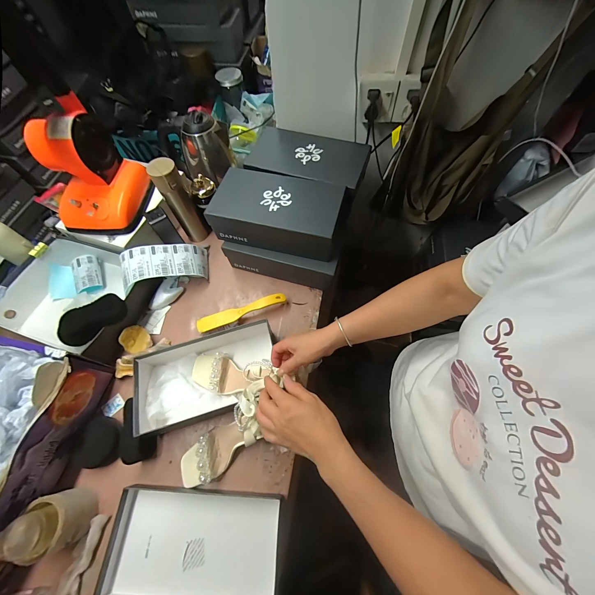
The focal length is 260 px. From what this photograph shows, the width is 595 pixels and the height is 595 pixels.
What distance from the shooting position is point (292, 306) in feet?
2.211

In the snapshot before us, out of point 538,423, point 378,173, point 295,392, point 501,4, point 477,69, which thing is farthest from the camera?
point 378,173

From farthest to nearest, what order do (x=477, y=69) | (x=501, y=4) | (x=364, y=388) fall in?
(x=364, y=388)
(x=477, y=69)
(x=501, y=4)

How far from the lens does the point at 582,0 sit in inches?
16.06

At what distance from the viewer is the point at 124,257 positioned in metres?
0.641

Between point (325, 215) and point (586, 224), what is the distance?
418mm

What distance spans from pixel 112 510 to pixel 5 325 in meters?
0.526

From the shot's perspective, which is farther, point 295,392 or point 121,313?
point 121,313

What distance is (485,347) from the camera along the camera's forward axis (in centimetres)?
24.8

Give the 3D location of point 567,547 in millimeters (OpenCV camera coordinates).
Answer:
(177, 164, 167)

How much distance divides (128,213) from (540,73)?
0.924 m

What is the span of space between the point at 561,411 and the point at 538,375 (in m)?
0.027

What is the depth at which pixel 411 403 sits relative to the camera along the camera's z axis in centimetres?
36.6

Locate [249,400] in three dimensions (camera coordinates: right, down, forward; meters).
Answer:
(-0.083, 0.177, 0.440)

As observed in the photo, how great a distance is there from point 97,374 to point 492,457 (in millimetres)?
702

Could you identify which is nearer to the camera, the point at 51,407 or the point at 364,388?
the point at 51,407

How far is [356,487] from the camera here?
29.1 centimetres

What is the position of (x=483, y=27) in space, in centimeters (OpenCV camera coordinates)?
(34.3, -50.0, 47.3)

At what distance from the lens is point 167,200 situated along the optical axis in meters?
0.645

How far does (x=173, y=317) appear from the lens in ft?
2.225

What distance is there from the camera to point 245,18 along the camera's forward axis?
3.208ft

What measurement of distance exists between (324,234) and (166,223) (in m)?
0.427
